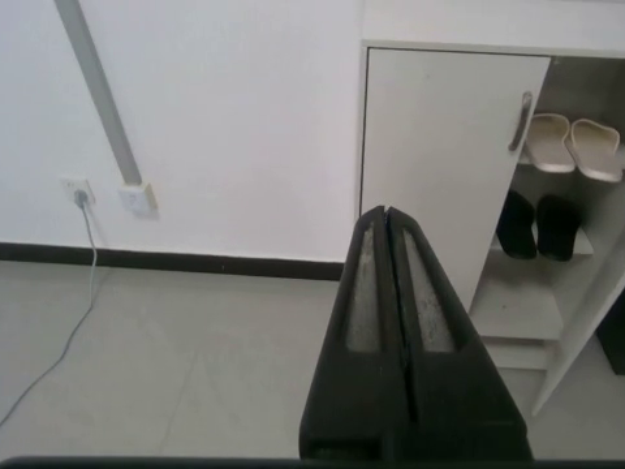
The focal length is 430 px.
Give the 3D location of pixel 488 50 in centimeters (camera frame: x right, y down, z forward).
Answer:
(23.1, -24.2, 54.5)

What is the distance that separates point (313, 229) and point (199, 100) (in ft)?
1.40

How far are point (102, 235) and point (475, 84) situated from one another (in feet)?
3.60

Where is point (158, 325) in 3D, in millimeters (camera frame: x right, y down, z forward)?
(-412, 244, 1190)

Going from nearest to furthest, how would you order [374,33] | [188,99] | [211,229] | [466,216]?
[374,33], [466,216], [188,99], [211,229]

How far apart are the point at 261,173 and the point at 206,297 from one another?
0.41 m

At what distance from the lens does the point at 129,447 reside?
0.94 m

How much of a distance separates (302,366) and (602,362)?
2.557ft

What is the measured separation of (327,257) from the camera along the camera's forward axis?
4.051ft

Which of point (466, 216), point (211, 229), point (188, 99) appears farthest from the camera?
point (211, 229)

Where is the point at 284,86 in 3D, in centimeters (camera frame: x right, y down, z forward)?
(-5.7, -31.0, 91.2)

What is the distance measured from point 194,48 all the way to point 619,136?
816 millimetres

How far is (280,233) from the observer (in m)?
1.19

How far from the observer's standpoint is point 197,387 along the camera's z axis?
41.24 inches

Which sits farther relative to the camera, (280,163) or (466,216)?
(280,163)

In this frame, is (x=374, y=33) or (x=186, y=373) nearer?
(x=374, y=33)

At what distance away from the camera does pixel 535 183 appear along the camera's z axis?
986 millimetres

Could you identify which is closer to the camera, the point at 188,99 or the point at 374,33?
the point at 374,33

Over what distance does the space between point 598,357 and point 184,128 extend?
118.7 cm

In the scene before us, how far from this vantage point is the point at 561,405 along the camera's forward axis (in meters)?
0.97

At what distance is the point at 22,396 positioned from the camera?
1061mm

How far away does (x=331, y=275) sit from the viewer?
1.25m

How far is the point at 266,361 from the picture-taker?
1092mm
